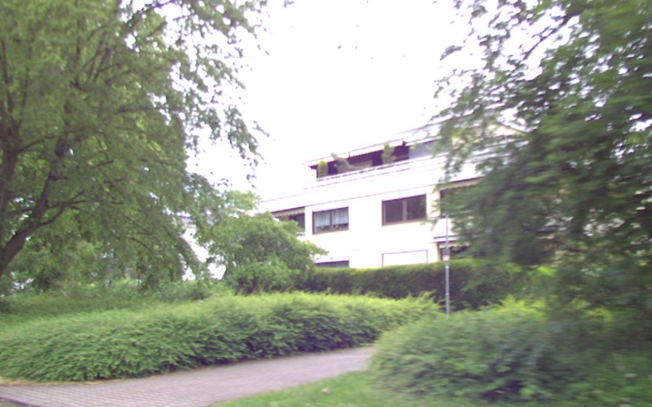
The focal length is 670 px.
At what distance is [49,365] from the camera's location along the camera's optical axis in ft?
40.0

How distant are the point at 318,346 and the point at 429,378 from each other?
794 centimetres

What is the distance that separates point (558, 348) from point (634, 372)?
2.61 feet

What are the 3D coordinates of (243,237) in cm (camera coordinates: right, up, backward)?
(-285, -116, -2304)

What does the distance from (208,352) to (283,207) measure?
2652cm

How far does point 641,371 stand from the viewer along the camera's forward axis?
22.5 feet

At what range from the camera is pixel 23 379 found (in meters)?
12.1

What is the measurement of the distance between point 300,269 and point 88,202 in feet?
26.7

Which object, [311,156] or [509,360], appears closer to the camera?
[509,360]

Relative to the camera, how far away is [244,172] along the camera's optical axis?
19785 millimetres

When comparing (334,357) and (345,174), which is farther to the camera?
(345,174)

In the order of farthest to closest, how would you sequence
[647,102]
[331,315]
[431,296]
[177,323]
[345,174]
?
[345,174] → [431,296] → [331,315] → [177,323] → [647,102]

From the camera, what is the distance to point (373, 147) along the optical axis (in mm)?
37925

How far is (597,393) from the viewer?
682cm

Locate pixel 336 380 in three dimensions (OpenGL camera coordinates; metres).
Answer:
(0.17, -2.84, -10.78)

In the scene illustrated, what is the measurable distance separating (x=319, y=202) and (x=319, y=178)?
1.50 metres

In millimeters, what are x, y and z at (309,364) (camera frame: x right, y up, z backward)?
(-364, -3319, -13909)

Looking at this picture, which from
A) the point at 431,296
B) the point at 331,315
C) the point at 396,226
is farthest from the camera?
the point at 396,226

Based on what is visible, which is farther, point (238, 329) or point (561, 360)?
point (238, 329)

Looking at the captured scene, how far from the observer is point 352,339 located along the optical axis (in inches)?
664

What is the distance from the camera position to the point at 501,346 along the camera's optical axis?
7.84 m

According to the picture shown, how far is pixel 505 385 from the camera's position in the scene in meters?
7.12

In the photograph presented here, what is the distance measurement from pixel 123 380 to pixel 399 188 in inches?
914
